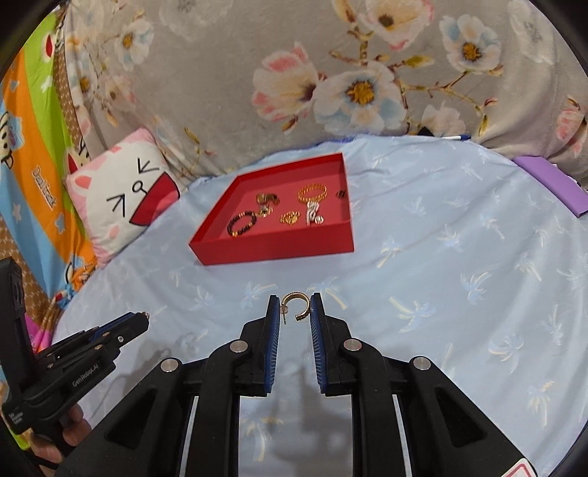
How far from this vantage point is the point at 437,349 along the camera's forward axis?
160 millimetres

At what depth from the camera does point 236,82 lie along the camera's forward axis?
432 millimetres

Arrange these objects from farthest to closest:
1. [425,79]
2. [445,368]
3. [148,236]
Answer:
1. [148,236]
2. [425,79]
3. [445,368]

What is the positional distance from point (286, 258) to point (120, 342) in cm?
22.9

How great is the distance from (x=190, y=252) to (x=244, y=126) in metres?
0.37

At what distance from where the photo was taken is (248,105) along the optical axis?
1.588 feet

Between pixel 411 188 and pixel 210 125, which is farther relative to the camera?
pixel 210 125

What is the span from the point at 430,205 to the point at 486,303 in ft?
0.63

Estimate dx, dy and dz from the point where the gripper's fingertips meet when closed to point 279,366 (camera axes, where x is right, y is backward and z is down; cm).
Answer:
(-1.6, -6.7, 7.7)

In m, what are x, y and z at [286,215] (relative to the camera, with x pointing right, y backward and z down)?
(-0.015, -0.392, -0.054)

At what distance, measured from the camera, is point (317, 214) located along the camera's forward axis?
0.37 m

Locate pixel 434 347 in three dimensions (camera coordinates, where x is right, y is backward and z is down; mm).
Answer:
(125, -162, 91)

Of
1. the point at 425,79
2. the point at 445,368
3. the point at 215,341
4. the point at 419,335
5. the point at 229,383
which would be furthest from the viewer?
the point at 425,79

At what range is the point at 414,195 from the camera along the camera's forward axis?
0.34 metres

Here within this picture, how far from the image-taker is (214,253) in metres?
0.32

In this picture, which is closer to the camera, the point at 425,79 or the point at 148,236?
the point at 425,79

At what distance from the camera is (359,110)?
18.09 inches

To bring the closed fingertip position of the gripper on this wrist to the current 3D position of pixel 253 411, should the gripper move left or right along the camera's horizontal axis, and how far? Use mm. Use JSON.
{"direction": "left", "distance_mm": 39}

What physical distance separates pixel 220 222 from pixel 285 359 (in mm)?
293

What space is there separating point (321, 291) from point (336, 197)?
0.20 metres

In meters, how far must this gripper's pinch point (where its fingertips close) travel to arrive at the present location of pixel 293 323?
0.11

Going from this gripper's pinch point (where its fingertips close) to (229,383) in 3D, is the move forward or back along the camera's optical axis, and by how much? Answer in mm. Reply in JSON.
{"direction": "back", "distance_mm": 69}

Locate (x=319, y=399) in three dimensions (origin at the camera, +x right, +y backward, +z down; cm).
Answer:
(2.0, -16.2, 12.9)

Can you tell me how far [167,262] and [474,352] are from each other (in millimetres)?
486

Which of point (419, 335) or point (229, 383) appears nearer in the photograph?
point (229, 383)

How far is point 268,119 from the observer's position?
1.690ft

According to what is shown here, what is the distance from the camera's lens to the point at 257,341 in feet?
0.28
